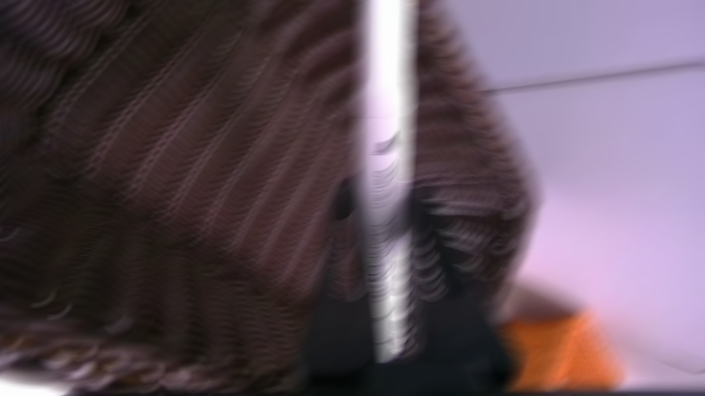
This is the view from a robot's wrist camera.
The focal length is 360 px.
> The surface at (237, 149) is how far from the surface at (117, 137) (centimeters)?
6.1
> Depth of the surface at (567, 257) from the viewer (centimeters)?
34.4
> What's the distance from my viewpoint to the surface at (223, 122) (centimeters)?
20.6
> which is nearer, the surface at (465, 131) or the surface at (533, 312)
surface at (465, 131)
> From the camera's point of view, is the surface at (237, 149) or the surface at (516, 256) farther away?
surface at (516, 256)
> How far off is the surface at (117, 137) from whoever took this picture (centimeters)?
17.3
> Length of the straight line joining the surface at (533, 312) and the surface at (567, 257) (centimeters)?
17.2
